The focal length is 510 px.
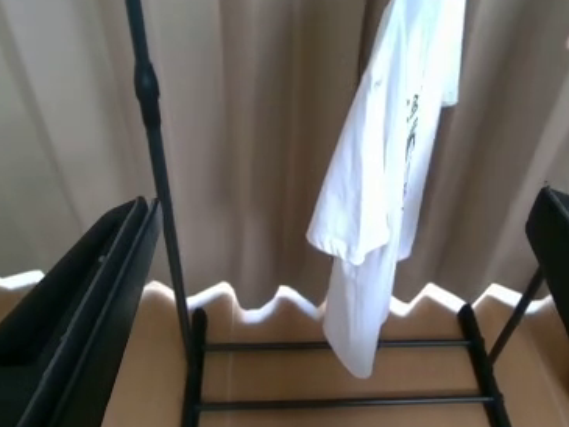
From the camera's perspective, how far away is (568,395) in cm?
125.2

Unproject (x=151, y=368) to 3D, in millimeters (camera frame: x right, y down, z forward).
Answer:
(-339, 398, 1316)

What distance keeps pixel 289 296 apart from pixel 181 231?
38.4 centimetres

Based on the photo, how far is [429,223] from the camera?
1.231 m

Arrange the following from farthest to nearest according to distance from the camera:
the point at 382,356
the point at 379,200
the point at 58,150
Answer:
1. the point at 382,356
2. the point at 58,150
3. the point at 379,200

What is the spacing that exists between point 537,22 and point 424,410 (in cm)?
89.1

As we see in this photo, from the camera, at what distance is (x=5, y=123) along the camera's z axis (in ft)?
3.468

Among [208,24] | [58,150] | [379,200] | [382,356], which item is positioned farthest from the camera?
[382,356]

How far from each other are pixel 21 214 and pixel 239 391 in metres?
0.680

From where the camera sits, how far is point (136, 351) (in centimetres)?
135.2

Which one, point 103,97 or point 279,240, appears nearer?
point 103,97

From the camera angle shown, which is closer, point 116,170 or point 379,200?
point 379,200

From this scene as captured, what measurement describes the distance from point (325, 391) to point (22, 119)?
2.998 feet

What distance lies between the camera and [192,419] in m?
1.198

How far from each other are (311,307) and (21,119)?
2.772 ft

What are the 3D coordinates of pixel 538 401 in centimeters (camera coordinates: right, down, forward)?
(64.1, 47.3, 124.2)

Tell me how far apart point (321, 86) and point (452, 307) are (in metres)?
0.804

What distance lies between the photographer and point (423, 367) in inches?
51.51

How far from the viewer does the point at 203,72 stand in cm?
93.9

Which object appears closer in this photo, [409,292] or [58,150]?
[58,150]

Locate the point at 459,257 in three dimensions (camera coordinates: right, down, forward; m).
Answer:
(0.463, 0.116, 1.334)

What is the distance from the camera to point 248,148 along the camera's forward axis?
40.73 inches

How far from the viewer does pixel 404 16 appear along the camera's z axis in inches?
19.52
